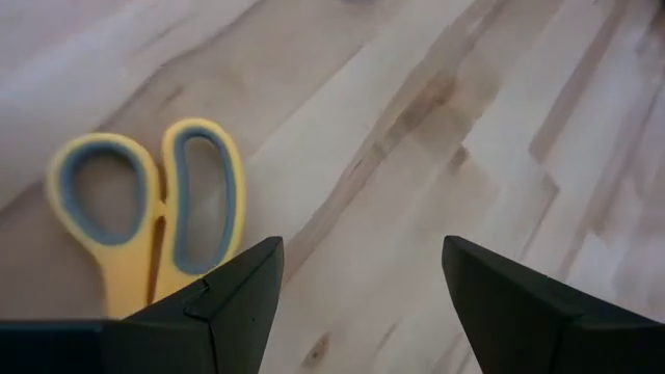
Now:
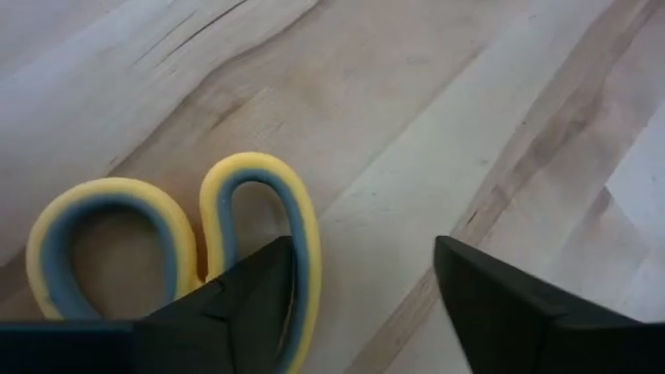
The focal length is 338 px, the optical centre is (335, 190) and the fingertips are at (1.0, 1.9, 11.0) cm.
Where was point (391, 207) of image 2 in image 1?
[295, 157]
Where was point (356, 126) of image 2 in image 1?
[267, 103]
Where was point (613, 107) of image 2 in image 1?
[464, 89]
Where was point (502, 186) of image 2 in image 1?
[379, 144]
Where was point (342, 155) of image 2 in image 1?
[258, 122]
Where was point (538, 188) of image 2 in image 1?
[409, 146]
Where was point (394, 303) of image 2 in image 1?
[304, 220]
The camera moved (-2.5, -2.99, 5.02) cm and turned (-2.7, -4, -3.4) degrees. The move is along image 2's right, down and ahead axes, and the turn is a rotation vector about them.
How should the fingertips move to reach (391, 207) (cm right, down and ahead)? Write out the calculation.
Same point in image 1: (295, 157)
Lens distortion: small
Corrected for the turn = (295, 157) rotated by (2.7, 4, 3.4) degrees = (321, 139)
Parallax in x = 321 - 391 = -70 px
Pixels from centre = 321 - 335 = -14 px
Depth = (focal length * move right - pixels from centre * move ahead) / parallax = (338 * (-2.5) - (-14) * 5.02) / (-70) = (-845 - (-70.28)) / (-70) = -774.72 / (-70) = 11.1 cm
Right of the camera = (x - centre x) * depth / focal length = (391 - 335) * 11.1 / 338 = 1.8 cm
Down from the camera = (y - centre y) * depth / focal length = (207 - 190) * 11.1 / 338 = 0.6 cm
Offset = (right, down, depth) - fingertips = (1.8, 0.6, 11.1) - (1.0, 1.9, 11.0) = (0.8, -1.3, 0.1) cm
Would the fingertips close on that exact spot? maybe
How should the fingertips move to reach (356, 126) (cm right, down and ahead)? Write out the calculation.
Same point in image 1: (267, 103)
Lens distortion: small
Corrected for the turn = (267, 103) rotated by (2.7, 4, 3.4) degrees = (296, 84)
Parallax in x = 296 - 356 = -60 px
Pixels from centre = 296 - 335 = -39 px
Depth = (focal length * move right - pixels from centre * move ahead) / parallax = (338 * (-2.5) - (-39) * 5.02) / (-60) = (-845 - (-195.78)) / (-60) = -649.22 / (-60) = 10.8 cm
Right of the camera = (x - centre x) * depth / focal length = (356 - 335) * 10.8 / 338 = 0.7 cm
Down from the camera = (y - centre y) * depth / focal length = (126 - 190) * 10.8 / 338 = -2.0 cm
Offset = (right, down, depth) - fingertips = (0.7, -2.0, 10.8) - (1.0, 1.9, 11.0) = (-0.3, -3.9, -0.2) cm
Would the fingertips close on that exact spot? no
